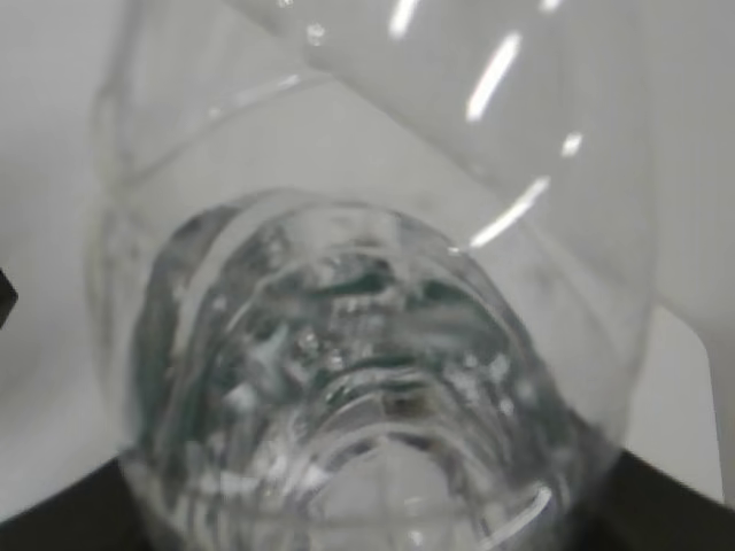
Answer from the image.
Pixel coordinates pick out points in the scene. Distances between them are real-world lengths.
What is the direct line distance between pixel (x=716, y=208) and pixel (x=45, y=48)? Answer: It's about 54.2 centimetres.
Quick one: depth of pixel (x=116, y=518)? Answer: It's 6.5 centimetres away.
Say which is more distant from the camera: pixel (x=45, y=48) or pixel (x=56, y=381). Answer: Pixel (x=45, y=48) is further away.
